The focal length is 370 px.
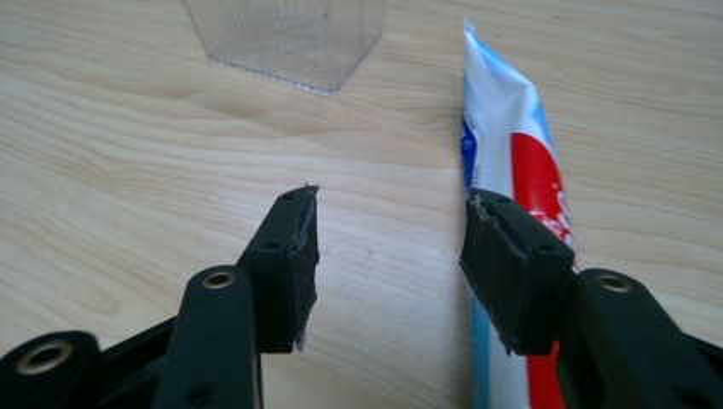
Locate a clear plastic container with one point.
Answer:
[292, 34]

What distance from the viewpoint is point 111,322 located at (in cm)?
15.3

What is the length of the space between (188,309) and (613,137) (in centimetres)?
22.7

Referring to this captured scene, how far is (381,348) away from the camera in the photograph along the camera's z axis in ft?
0.48

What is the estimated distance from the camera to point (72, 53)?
0.26 metres

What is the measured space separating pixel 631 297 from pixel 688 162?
7.24 inches

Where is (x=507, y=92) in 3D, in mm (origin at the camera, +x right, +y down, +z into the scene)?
(67, -51, 169)

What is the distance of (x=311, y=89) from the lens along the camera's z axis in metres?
0.23

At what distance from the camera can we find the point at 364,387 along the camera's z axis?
13.8cm

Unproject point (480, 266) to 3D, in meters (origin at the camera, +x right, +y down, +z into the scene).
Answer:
(0.029, 0.015, 0.091)

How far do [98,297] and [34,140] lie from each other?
4.71 inches

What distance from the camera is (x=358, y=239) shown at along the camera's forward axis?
172 millimetres

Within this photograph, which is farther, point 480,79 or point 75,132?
point 75,132

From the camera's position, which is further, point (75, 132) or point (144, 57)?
point (144, 57)

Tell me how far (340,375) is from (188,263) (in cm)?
8.4

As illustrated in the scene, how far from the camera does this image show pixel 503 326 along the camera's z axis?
7.9 cm

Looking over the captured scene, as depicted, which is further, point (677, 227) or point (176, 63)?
point (176, 63)

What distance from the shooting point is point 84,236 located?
177 millimetres
